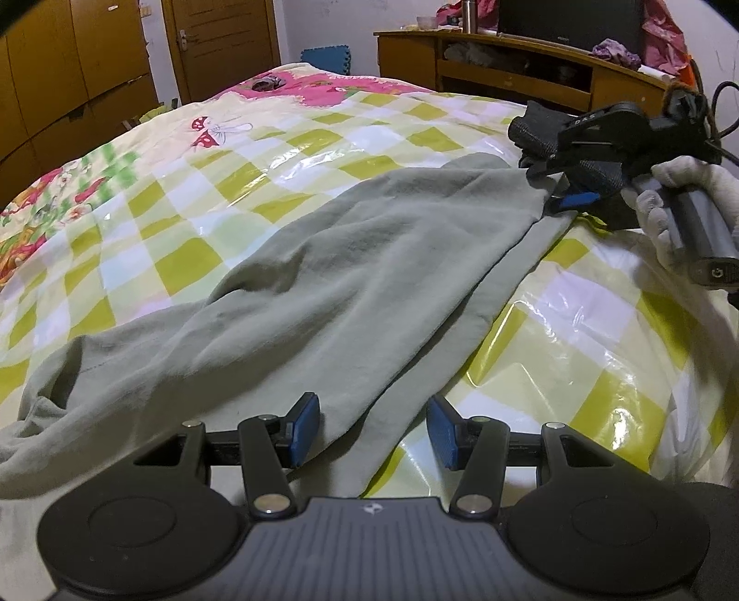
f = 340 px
- Report the depth value at point <518, 327>. In centimeters, please.
- Roughly 19 centimetres.
- Report the depth value at point <533, 540>. In centimeters, please.
- Roughly 5 centimetres.
- Report the depth value at point <454, 139>. In centimeters, please.
- Roughly 41 centimetres.
- Report the depth value at point <421, 441>. In centimeters, please.
- Roughly 16 centimetres.
- Report the depth value at point <162, 313>. In centimeters, please.
- Roughly 22 centimetres.
- Report the depth value at point <469, 296>. In centimeters, please.
- Roughly 21 centimetres.
